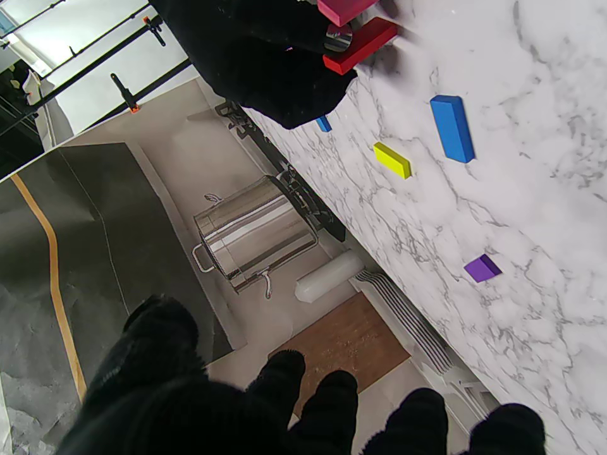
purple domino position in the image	(x=483, y=268)
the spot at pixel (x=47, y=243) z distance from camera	0.938m
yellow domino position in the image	(x=391, y=160)
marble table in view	1
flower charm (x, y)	No flower charm in view
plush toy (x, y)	Not in frame
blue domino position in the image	(x=452, y=127)
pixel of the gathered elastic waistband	Not in view
